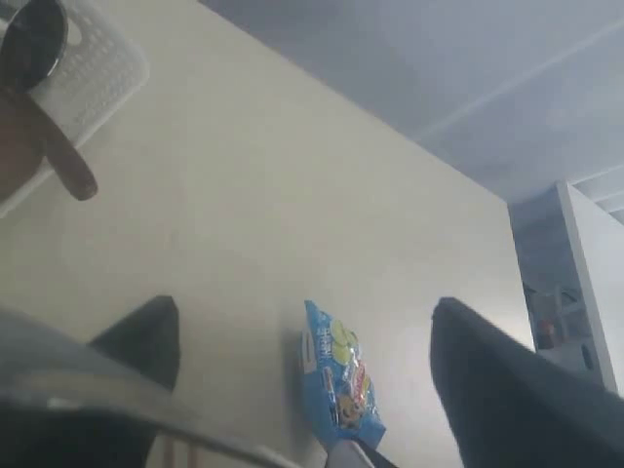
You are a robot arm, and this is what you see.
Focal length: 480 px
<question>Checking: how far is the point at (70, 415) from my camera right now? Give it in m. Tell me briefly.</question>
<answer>The point at (70, 415) is at a depth of 0.067 m.</answer>
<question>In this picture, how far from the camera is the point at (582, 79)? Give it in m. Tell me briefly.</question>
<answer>The distance between the lens and the point at (582, 79) is 0.925 m.</answer>
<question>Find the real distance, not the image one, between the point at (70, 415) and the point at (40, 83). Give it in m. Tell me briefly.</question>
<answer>Going straight from the point at (70, 415) to the point at (40, 83) covers 0.308 m.</answer>
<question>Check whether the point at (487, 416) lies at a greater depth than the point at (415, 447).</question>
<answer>nope</answer>
